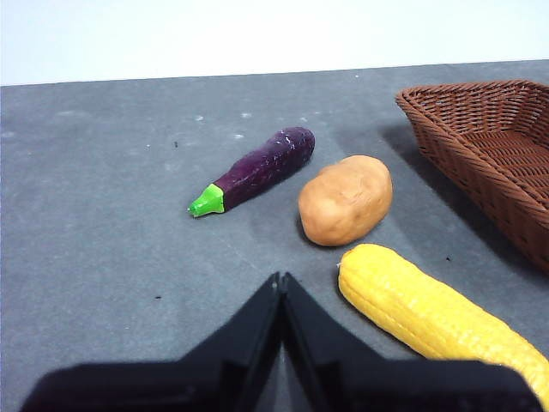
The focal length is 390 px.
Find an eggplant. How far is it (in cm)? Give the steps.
Pixel: (257, 168)
Edges: (240, 158), (264, 191)
Apparent size = sqrt((264 - 240)^2 + (191 - 158)^2) = 41 px
True size ≈ 3.9 cm
Depth = focal length * true size / apparent size = 390 * 3.9 / 41 = 37.1 cm
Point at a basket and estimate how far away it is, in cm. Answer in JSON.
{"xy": [489, 142], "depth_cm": 45.9}
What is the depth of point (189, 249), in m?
0.316
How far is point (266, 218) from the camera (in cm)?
35.1
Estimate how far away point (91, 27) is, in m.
0.626
